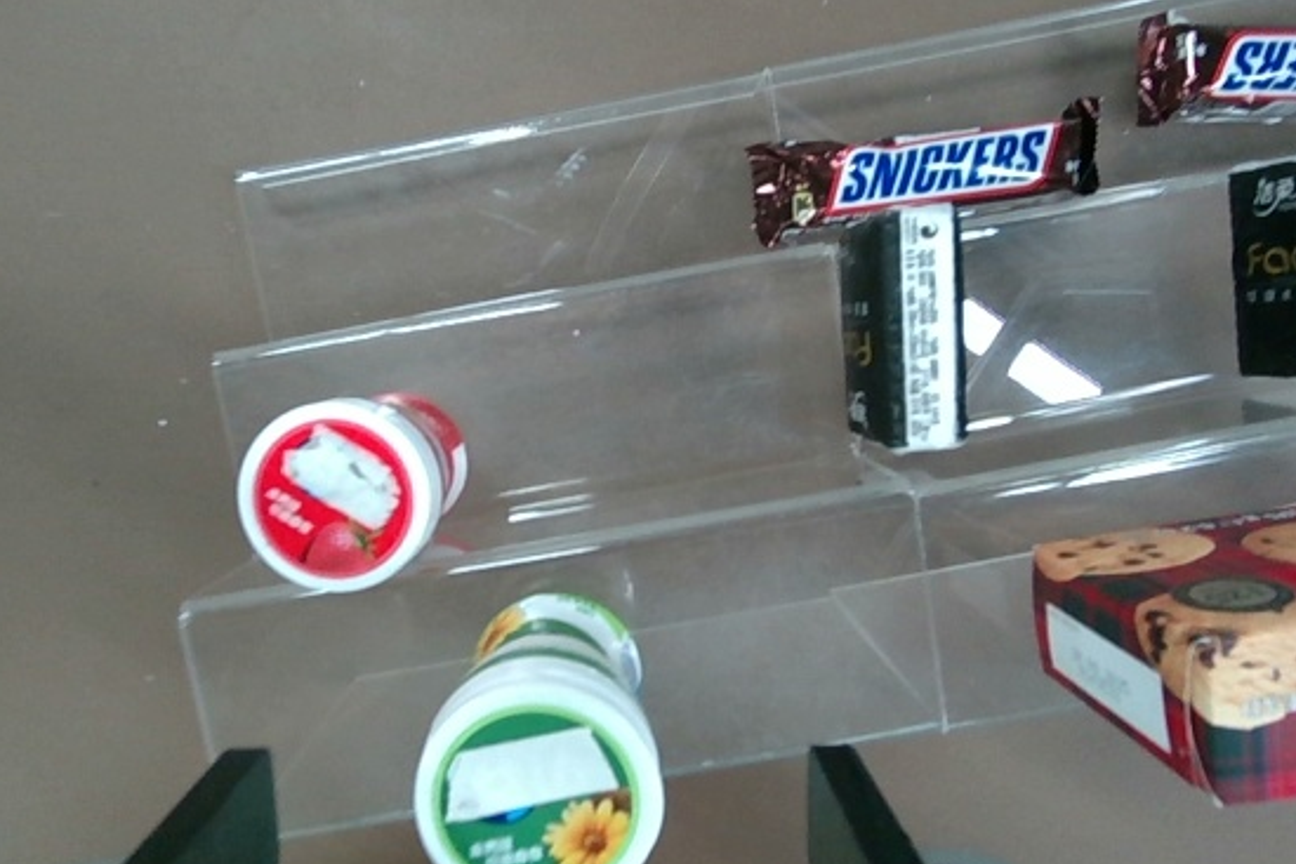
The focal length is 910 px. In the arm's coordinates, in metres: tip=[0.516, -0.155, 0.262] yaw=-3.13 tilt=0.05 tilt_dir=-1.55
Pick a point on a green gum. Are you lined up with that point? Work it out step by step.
Green gum: pixel (543, 782)
Going straight down, the gripper lands at: (561, 658)
Offset right in the image: about -0.003 m
Offset up in the image: about -0.023 m
Image right, in the arm's axes = (cos(yaw), sin(yaw)) = (cos(-3.13), sin(-3.13)) = (-1.000, -0.012)
Image up, in the arm's axes = (-sin(yaw), cos(yaw)) = (0.012, -1.000)
Move = offset right * image right + offset up * image up = -0.003 * (-1.000, -0.012) + (-0.023) * (0.012, -1.000) = (0.003, 0.023) m
Goal = tip + move = (0.516, -0.155) + (0.003, 0.023) = (0.519, -0.132) m
Distance to move = sqrt(0.003^2 + 0.023^2) = 0.023 m
Lined up (within 0.02 m)? 0.023 >= 0.02, so no
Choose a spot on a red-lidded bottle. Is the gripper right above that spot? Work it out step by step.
Red-lidded bottle: pixel (345, 493)
Going straight down, the gripper lands at: (561, 658)
Offset right in the image: about -0.062 m
Offset up in the image: about 0.033 m
Image right, in the arm's axes = (cos(yaw), sin(yaw)) = (cos(-3.13), sin(-3.13)) = (-1.000, -0.012)
Image up, in the arm's axes = (-sin(yaw), cos(yaw)) = (0.012, -1.000)
Move = offset right * image right + offset up * image up = -0.062 * (-1.000, -0.012) + 0.033 * (0.012, -1.000) = (0.062, -0.032) m
Goal = tip + move = (0.516, -0.155) + (0.062, -0.032) = (0.578, -0.187) m
Distance to move = sqrt(0.062^2 + (-0.032)^2) = 0.070 m
Lined up (within 0.02 m)? 0.070 >= 0.02, so no
